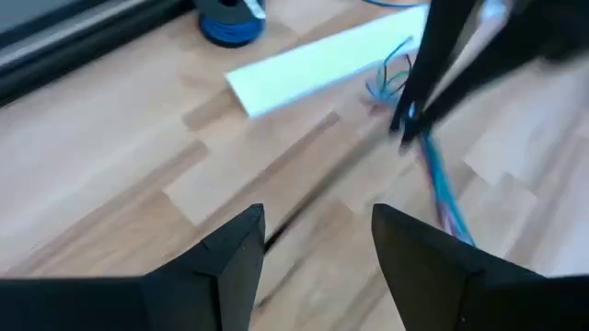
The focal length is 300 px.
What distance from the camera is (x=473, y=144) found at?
1.079ft

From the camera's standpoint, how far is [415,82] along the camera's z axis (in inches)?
5.46

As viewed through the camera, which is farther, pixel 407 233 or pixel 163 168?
pixel 163 168

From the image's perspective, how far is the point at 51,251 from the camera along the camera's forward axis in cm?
21.9

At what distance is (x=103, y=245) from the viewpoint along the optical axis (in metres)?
0.227

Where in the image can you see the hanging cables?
[441,185]

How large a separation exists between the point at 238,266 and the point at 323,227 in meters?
0.199

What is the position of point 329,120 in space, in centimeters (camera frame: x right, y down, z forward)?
(3.3, -4.8, 30.4)

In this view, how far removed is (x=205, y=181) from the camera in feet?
0.848

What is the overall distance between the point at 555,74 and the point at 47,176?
1.925 feet

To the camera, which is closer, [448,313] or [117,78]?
[448,313]

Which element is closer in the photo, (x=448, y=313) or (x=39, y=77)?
(x=448, y=313)

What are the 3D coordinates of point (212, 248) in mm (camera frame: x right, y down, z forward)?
(-20, 19, 70)

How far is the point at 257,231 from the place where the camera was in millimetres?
88

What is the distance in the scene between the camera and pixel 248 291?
81 mm

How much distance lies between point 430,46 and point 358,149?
0.560ft

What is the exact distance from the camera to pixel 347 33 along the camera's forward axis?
0.347 meters

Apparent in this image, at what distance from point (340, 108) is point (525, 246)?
233 millimetres
